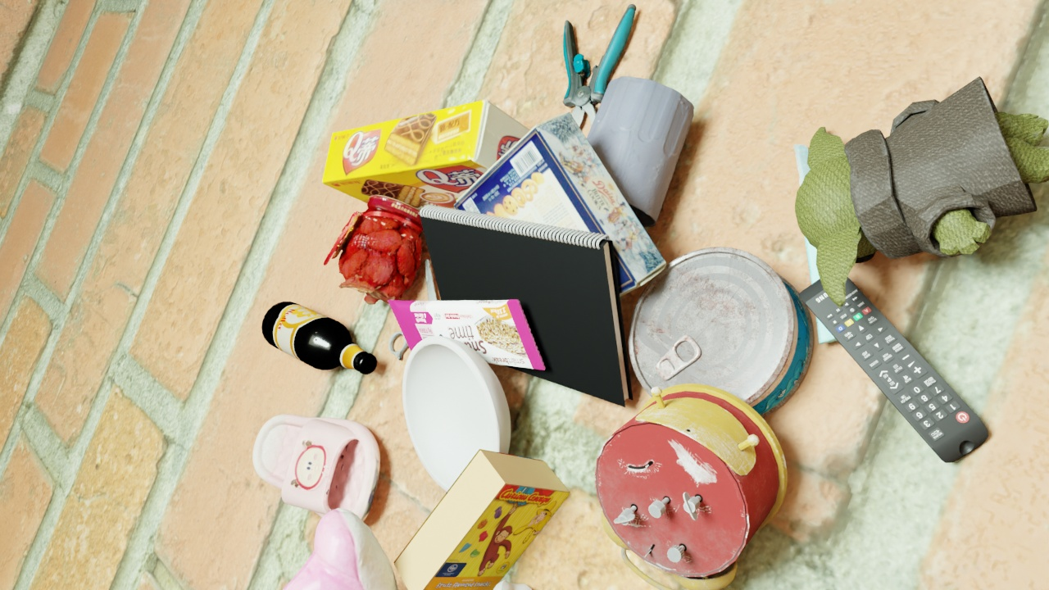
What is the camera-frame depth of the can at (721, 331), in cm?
57.2
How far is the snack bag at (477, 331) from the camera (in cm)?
70.5
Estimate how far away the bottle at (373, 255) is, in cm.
81.7
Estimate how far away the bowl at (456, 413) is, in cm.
69.2
